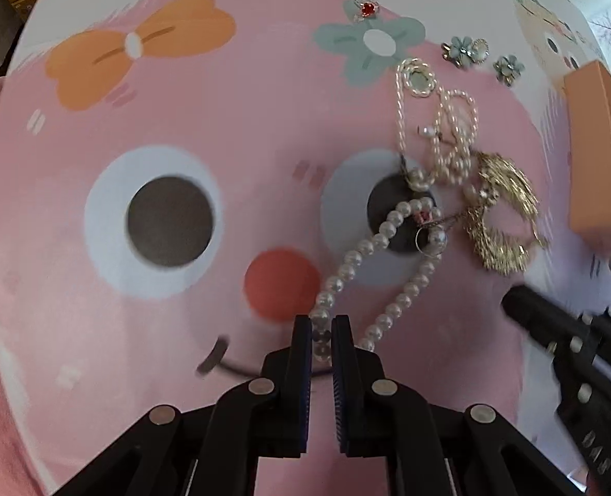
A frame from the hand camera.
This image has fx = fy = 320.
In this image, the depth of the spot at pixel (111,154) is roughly 126 mm.
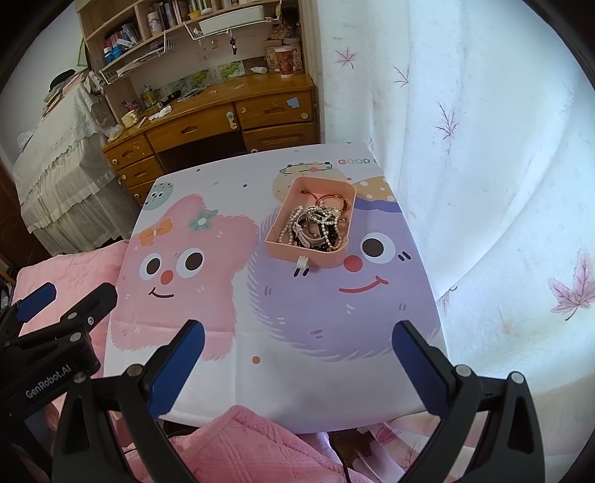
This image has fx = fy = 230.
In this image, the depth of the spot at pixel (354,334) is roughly 327 mm.
